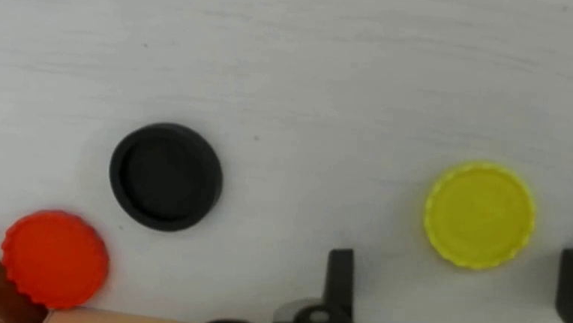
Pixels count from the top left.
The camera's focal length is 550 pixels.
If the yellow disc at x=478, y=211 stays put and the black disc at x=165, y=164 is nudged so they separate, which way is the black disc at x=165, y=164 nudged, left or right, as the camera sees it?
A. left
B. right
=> A
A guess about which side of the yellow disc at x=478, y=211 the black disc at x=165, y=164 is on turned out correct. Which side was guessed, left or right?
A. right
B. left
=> B
